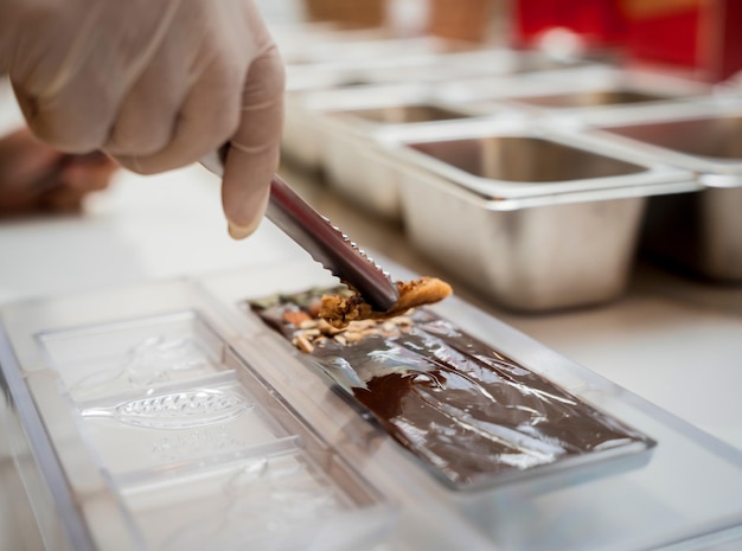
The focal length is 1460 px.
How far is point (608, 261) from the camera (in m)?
0.58
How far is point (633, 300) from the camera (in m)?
0.60
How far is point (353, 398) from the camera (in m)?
0.47
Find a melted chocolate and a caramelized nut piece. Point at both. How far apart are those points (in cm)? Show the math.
Melted chocolate: pixel (464, 399), depth ≈ 46.4 cm
Caramelized nut piece: pixel (365, 312), depth ≈ 50.7 cm
Difference in the image plane ≈ 4.1 cm
Depth difference = 50.7 - 46.4 = 4.3 cm
Total distance = √(difference in the image plane² + depth difference²) = √(4.1² + 4.3²) = 5.9 cm
